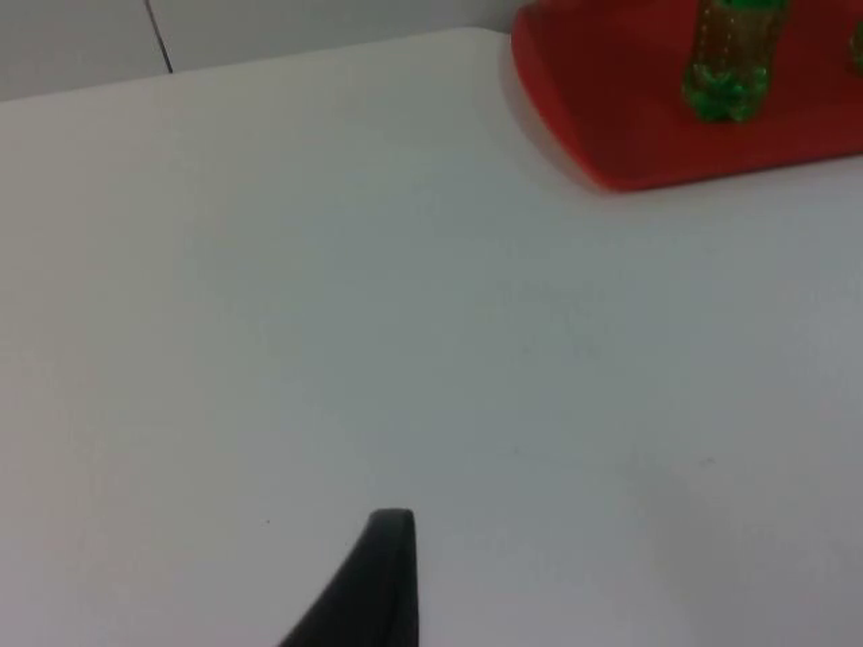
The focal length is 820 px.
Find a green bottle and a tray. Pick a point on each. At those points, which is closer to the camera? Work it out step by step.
Green bottle: at (726, 77), depth ≈ 60.9 cm
Tray: at (600, 64), depth ≈ 69.8 cm
Depths: 60.9 < 69.8
Answer: green bottle
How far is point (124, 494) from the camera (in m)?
0.460
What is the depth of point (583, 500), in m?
0.445
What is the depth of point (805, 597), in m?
0.408
